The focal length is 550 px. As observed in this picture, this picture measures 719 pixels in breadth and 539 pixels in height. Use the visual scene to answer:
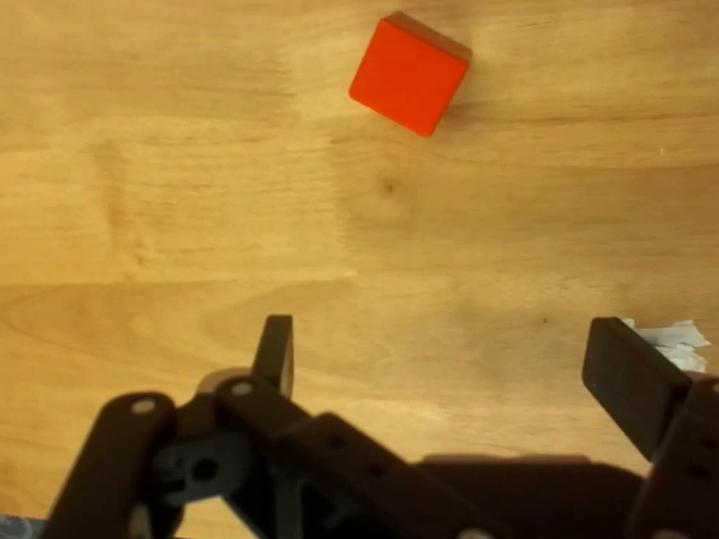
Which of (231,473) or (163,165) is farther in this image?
(163,165)

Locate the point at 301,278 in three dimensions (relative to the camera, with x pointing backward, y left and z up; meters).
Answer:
(-0.273, 0.029, -0.005)

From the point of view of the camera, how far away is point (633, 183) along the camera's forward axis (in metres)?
0.22

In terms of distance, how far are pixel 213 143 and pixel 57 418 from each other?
0.805 ft

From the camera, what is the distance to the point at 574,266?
0.24 metres

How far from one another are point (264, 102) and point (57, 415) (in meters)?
0.28

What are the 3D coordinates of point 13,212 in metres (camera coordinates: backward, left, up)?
(-0.292, 0.189, 0.031)

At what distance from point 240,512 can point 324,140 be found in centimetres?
16.4

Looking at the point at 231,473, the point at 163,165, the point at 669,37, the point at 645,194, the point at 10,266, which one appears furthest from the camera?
the point at 10,266

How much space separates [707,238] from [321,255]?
161 mm

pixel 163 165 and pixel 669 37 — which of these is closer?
pixel 669 37

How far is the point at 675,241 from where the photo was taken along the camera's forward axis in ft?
0.74

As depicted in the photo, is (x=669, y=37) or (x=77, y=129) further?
(x=77, y=129)

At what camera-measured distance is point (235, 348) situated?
30.5 cm

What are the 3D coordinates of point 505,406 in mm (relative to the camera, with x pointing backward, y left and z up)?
(-284, -74, -70)

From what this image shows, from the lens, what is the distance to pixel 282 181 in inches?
9.83

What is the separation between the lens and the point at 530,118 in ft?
0.71

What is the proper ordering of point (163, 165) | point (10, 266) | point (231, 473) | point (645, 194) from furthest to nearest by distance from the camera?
point (10, 266) > point (163, 165) > point (645, 194) > point (231, 473)

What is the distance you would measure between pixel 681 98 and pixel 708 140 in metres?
0.02

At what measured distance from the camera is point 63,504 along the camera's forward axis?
0.08 metres

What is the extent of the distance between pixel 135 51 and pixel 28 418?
0.28 m

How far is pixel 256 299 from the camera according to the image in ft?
0.94

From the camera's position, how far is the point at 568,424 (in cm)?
28.1
